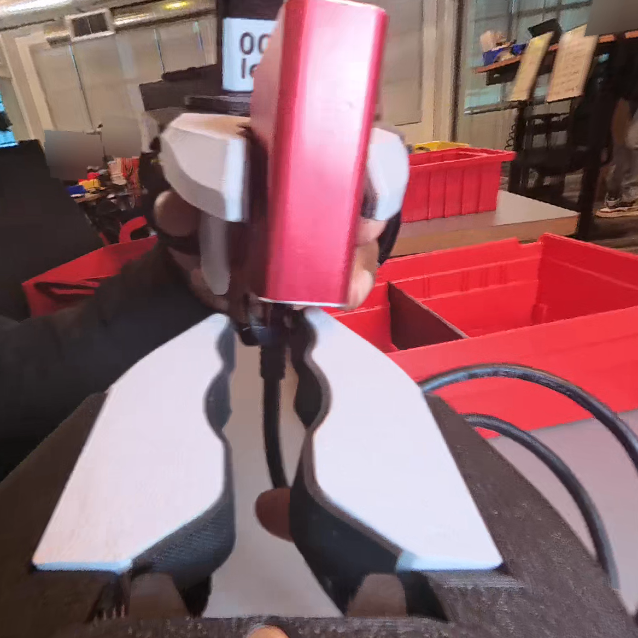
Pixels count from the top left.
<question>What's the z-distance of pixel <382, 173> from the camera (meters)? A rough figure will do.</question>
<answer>That's 0.12 m.</answer>
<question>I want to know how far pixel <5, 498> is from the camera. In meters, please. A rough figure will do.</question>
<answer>Estimated at 0.06 m.</answer>
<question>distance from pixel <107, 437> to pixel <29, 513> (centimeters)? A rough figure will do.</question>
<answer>~2 cm</answer>
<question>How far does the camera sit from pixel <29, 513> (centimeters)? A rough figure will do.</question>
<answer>I'd say 6 cm.</answer>
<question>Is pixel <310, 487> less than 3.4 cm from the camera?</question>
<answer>no</answer>
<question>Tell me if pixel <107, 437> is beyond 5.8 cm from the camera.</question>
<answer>yes</answer>
